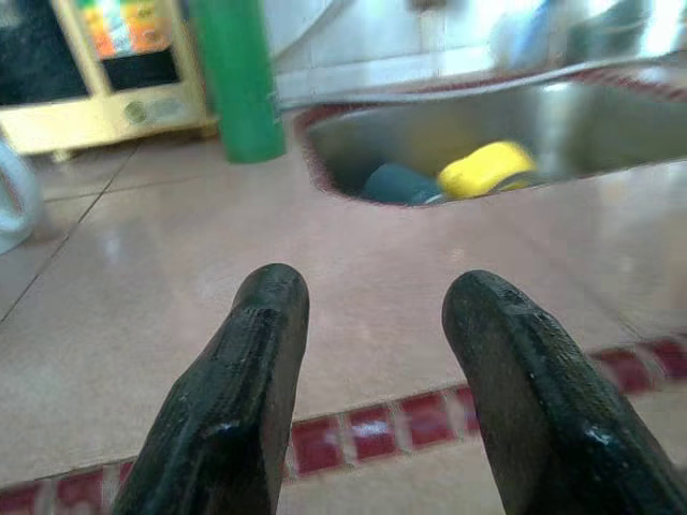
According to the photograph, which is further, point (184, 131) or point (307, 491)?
point (184, 131)

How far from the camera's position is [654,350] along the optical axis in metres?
0.16

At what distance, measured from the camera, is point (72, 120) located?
421mm

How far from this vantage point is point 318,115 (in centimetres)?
54.4

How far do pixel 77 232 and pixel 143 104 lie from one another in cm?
17.2

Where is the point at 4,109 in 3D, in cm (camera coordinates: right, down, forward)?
(-32.7, -14.3, 41.2)

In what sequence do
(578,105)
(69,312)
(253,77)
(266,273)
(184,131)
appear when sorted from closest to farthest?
(266,273) → (69,312) → (253,77) → (184,131) → (578,105)

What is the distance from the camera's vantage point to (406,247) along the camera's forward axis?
24.4 cm

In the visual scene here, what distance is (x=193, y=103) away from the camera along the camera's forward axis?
429 millimetres

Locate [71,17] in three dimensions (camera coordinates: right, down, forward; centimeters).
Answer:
(-24.1, -21.2, 37.6)

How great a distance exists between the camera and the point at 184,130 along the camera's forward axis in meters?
0.48

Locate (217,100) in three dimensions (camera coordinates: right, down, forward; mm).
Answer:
(-110, -135, 367)

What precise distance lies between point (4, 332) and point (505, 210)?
0.934ft

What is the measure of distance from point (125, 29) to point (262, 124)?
0.511 feet

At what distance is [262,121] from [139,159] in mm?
156

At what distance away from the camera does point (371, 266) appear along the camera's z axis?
23.1cm

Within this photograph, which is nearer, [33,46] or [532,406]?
[532,406]

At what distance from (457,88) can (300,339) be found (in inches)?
22.46

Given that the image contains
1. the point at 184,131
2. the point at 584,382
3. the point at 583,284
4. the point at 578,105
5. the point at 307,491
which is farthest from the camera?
the point at 578,105

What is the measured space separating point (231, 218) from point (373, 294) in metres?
0.14

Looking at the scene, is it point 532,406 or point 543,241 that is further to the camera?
point 543,241

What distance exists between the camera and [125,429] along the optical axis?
15.9 cm

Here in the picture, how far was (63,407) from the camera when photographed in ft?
0.56
